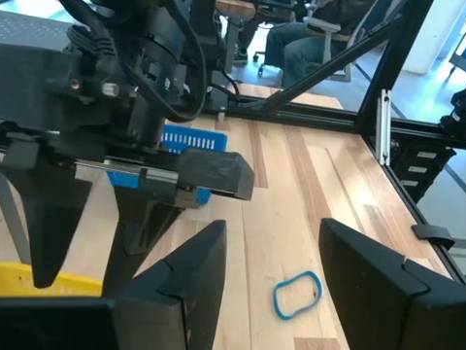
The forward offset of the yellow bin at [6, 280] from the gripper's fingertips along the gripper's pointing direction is 114 mm.
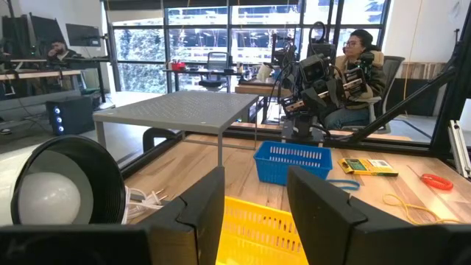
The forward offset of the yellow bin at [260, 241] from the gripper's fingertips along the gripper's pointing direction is 163 mm.
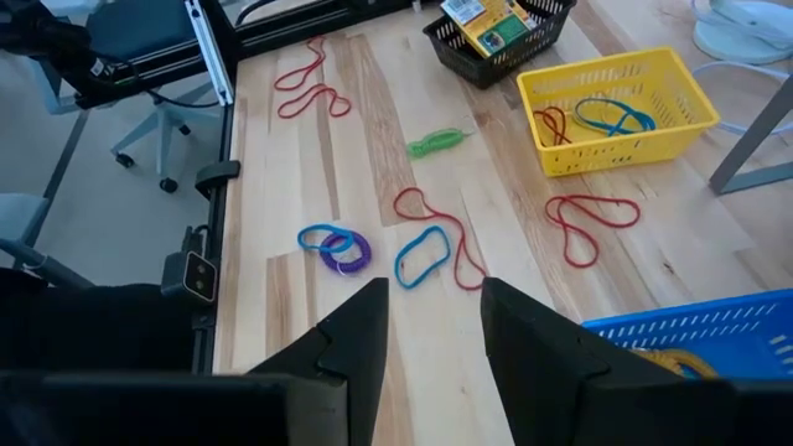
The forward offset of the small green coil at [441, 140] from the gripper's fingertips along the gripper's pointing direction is 381 mm.
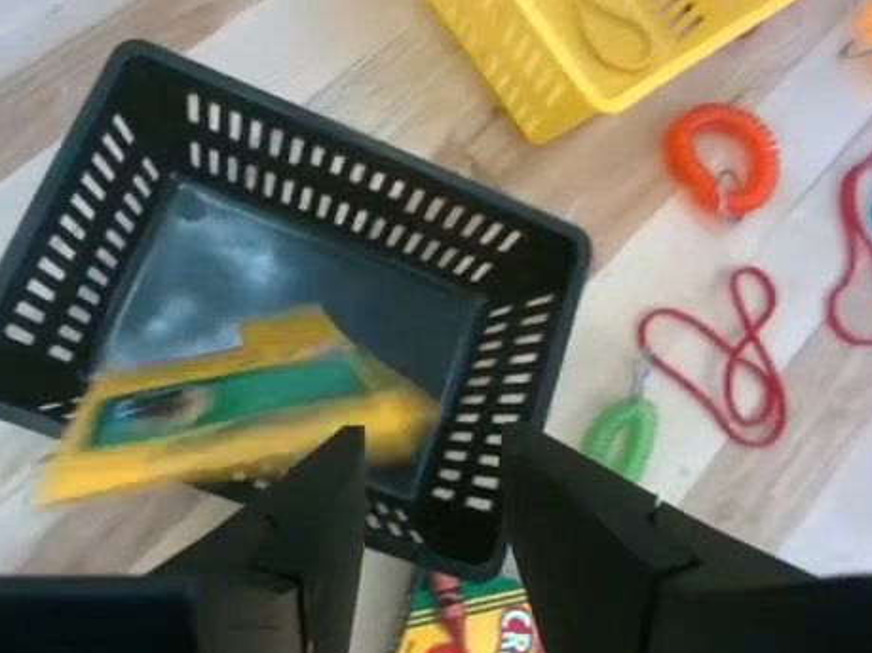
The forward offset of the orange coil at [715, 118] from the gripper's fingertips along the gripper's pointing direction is 198 mm.
